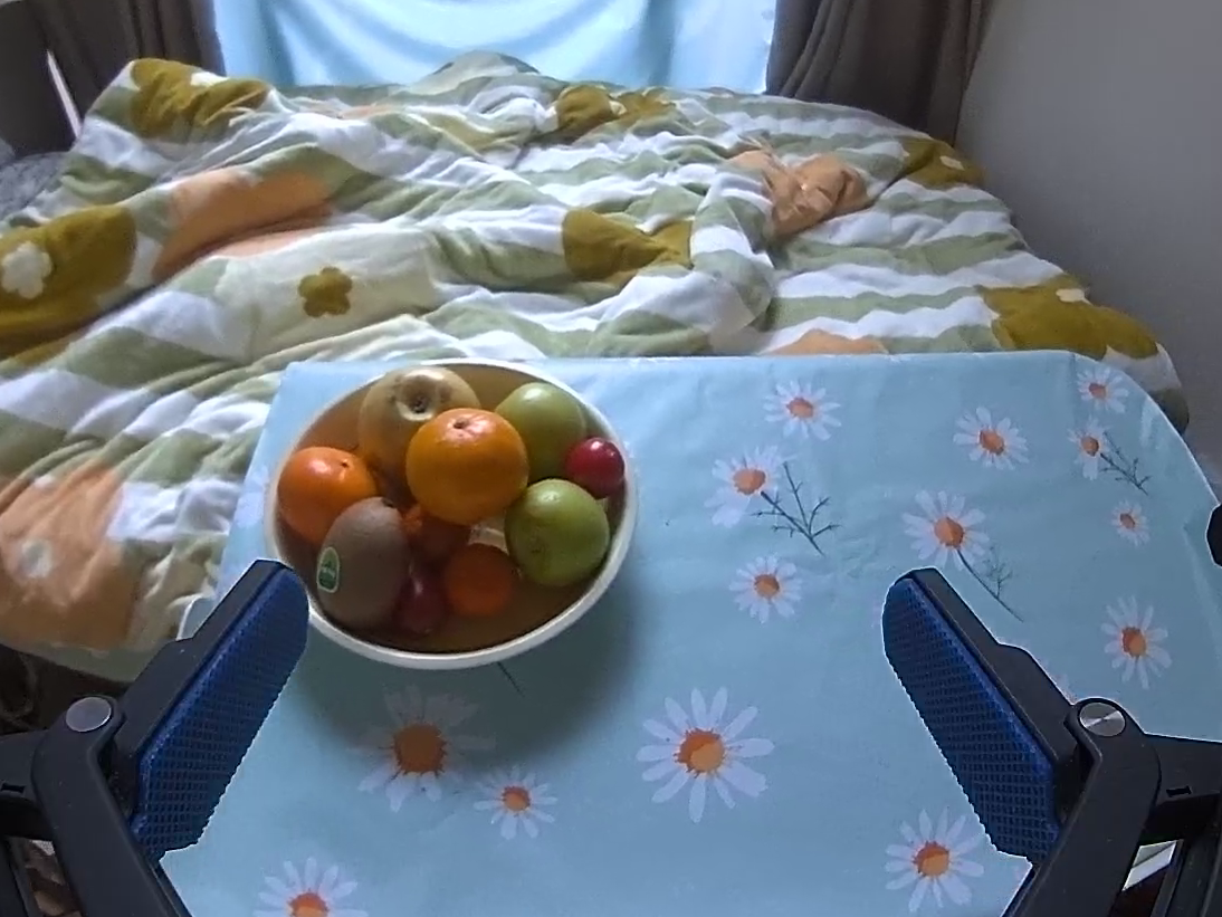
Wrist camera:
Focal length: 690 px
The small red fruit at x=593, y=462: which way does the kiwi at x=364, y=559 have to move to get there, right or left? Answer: right
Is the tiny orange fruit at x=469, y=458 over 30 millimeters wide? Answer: yes
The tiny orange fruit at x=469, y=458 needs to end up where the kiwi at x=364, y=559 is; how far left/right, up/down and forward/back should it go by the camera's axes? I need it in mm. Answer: left: 47, down: 45, back: 18
